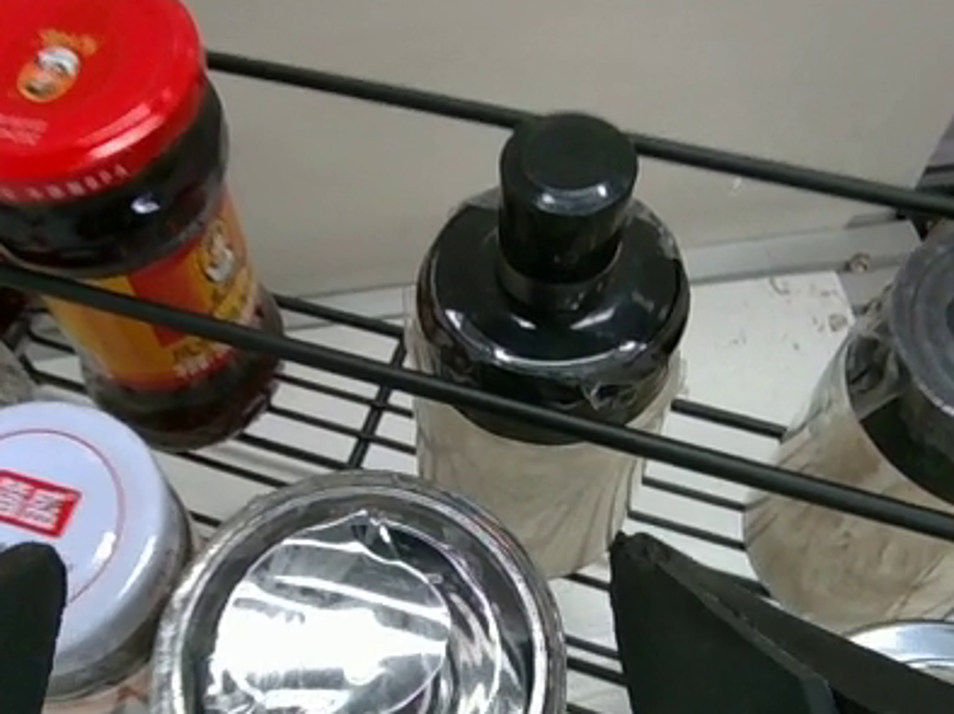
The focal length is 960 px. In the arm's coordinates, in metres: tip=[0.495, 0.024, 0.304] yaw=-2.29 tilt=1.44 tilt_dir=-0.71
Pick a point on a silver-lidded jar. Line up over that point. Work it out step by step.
Silver-lidded jar: pixel (359, 686)
Where the gripper would land: (348, 609)
Gap right in the picture ≈ 0.002 m
Gap up in the picture ≈ -0.013 m
Picture right, in the arm's axes = (cos(yaw), sin(yaw)) = (cos(-2.29), sin(-2.29)) = (-0.659, -0.752)
Picture up, in the arm's axes = (-sin(yaw), cos(yaw)) = (0.752, -0.659)
Move = gap right × picture right + gap up × picture up = 0.002 × (-0.659, -0.752) + (-0.013) × (0.752, -0.659) = (-0.011, 0.007) m
Target = tip + move = (0.495, 0.024) + (-0.011, 0.007) = (0.484, 0.031) m
Length of the move = √((-0.011)² + 0.007²) = 0.013 m
Lined up before the move (within 0.02 m)? 0.013 < 0.02, so yes
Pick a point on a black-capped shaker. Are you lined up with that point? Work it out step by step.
Black-capped shaker: pixel (553, 320)
Where the gripper would land: (348, 609)
Gap right in the picture ≈ 0.041 m
Gap up in the picture ≈ 0.059 m
Picture right, in the arm's axes = (cos(yaw), sin(yaw)) = (cos(-2.29), sin(-2.29)) = (-0.659, -0.752)
Picture up, in the arm's axes = (-sin(yaw), cos(yaw)) = (0.752, -0.659)
Move = gap right × picture right + gap up × picture up = 0.041 × (-0.659, -0.752) + 0.059 × (0.752, -0.659) = (0.017, -0.070) m
Target = tip + move = (0.495, 0.024) + (0.017, -0.070) = (0.512, -0.046) m
Length of the move = √(0.017² + (-0.070)²) = 0.072 m
Lined up (within 0.02 m)? 0.072 ≥ 0.02, so no
